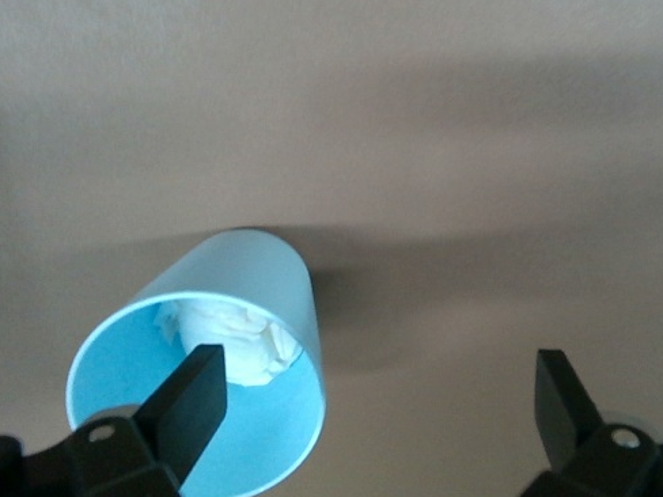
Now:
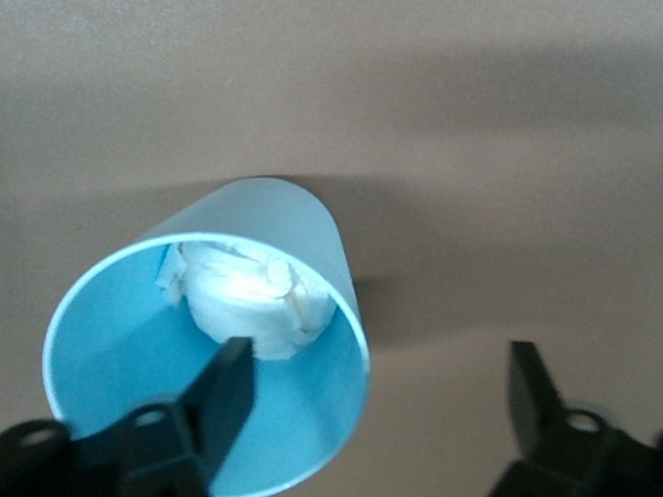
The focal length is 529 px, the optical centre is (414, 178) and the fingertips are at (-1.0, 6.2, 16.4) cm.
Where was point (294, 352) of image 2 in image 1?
[269, 379]
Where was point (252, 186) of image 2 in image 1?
[233, 239]
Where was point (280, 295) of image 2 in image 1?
[257, 331]
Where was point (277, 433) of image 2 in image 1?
[253, 446]
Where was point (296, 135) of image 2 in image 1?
[278, 175]
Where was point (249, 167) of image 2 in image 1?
[232, 218]
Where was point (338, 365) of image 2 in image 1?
[305, 389]
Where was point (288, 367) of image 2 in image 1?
[264, 391]
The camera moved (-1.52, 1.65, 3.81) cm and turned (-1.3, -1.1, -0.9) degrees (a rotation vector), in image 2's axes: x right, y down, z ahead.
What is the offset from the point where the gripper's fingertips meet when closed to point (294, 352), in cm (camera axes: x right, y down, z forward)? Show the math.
Same point in image 1: (269, 379)
Lens distortion: small
Without the rotation = (269, 379) rotated by (1.3, 1.1, 0.9) degrees = (278, 362)
Shift in x = 278 − 294 = -16 px
Pixels from centre = 278 − 414 = -136 px
Depth = (focal length × move right − pixels from centre × move ahead) / shift = (529 × (-1.52) − (-136) × 3.81) / (-16) = (-804.08 − (-518.16)) / (-16) = -285.92 / (-16) = 17.9 cm
Right of the camera = (x − centre x) × depth / focal length = (294 − 414) × 17.9 / 529 = -4.1 cm
Down from the camera = (y − centre y) × depth / focal length = (352 − 178) × 17.9 / 529 = 5.9 cm
Offset = (right, down, depth) − fingertips = (-4.1, 5.9, 17.9) − (-1.0, 6.2, 16.4) = (-3.1, -0.3, 1.5) cm
Between the fingers? maybe
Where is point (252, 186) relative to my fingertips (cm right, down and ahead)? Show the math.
Same point in image 1: (233, 239)
Lens distortion: small
Without the rotation = (233, 239) rotated by (1.3, 1.1, 0.9) degrees = (244, 224)
Shift in y = 224 − 186 = 38 px
Pixels from centre = 224 − 178 = 46 px
Depth = (focal length × move down − pixels from centre × move ahead) / shift = (529 × 1.65 − 46 × 3.81) / 38 = (872.85 − 175.26) / 38 = 697.59 / 38 = 18.4 cm
Right of the camera = (x − centre x) × depth / focal length = (252 − 414) × 18.4 / 529 = -5.6 cm
Down from the camera = (y − centre y) × depth / focal length = (186 − 178) × 18.4 / 529 = 0.3 cm
Offset = (right, down, depth) − fingertips = (-5.6, 0.3, 18.4) − (-1.0, 6.2, 16.4) = (-4.6, -5.9, 2.0) cm
Between the fingers? no
